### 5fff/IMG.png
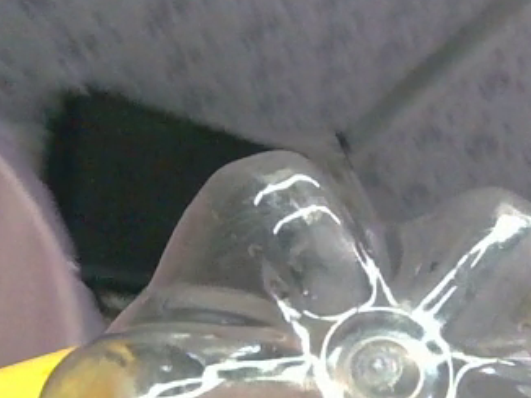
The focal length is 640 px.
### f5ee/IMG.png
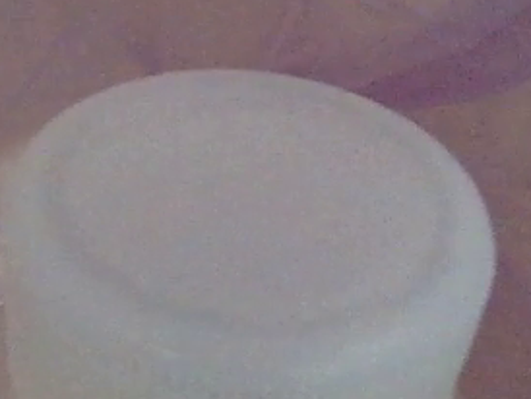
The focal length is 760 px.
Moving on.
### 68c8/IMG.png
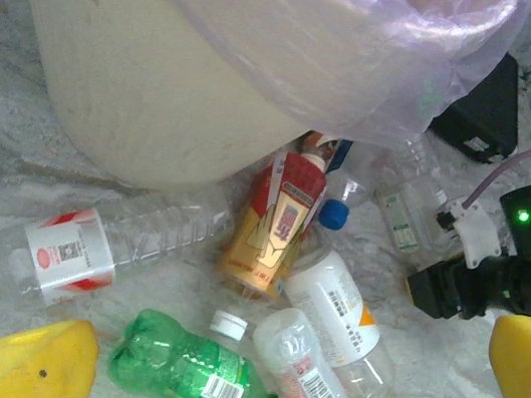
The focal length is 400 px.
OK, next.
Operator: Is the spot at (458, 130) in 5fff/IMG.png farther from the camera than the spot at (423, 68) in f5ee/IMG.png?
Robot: Yes.
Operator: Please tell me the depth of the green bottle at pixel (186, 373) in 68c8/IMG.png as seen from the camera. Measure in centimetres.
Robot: 30.3
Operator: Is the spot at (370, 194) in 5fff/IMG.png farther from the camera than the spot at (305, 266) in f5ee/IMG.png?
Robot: Yes.
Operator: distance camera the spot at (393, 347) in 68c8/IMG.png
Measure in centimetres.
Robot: 47.0
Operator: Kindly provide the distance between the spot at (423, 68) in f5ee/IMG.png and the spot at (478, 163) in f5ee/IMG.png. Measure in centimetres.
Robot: 2.7
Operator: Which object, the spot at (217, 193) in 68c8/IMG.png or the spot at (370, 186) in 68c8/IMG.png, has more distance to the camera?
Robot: spot at (370, 186) in 68c8/IMG.png
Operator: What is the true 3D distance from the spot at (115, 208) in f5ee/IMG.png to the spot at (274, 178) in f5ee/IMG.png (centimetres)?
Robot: 1.4
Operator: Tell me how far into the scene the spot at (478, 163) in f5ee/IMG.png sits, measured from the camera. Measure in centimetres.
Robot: 17.3
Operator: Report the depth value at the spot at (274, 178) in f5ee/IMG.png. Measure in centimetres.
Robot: 6.8
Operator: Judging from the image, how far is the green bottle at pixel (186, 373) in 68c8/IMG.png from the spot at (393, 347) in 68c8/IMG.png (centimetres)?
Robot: 27.7
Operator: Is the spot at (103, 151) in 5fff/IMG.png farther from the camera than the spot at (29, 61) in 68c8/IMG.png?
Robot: Yes.
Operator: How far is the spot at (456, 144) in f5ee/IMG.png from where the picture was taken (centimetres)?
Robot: 17.4
